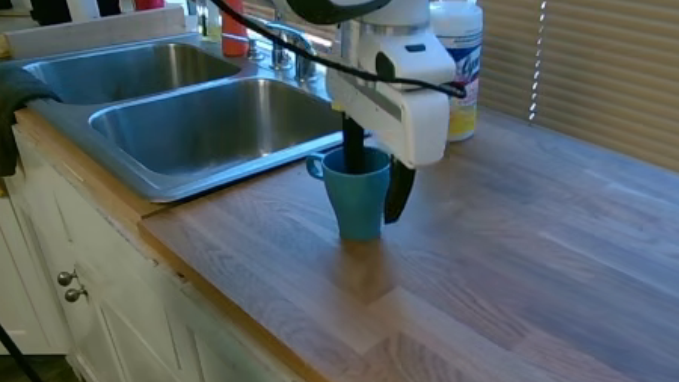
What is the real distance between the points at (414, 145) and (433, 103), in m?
0.042
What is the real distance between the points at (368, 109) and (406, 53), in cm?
9.6
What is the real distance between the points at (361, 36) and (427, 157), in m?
0.127
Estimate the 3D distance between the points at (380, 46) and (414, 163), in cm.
11.2
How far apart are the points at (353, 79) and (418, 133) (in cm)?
13.2
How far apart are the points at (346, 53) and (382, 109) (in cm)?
6.3
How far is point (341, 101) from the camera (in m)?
0.669
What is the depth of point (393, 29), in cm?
54.2
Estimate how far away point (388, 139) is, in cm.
59.5
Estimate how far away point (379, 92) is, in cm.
59.4
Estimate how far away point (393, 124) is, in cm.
58.0
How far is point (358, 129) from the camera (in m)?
0.680
